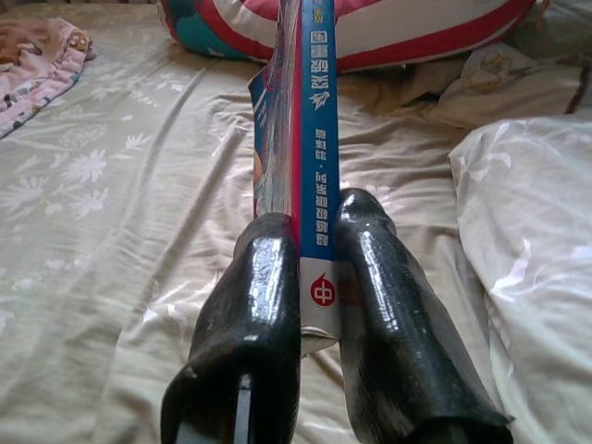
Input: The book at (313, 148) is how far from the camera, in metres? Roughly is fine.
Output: Around 0.09 metres.
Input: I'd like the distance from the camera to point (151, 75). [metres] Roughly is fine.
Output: Around 0.92 metres.
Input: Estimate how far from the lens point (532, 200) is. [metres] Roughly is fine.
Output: Around 0.41 metres.
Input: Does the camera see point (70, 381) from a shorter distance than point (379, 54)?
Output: Yes.
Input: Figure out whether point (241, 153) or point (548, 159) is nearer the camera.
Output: Point (548, 159).
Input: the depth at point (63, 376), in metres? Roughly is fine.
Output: Around 0.39 metres.
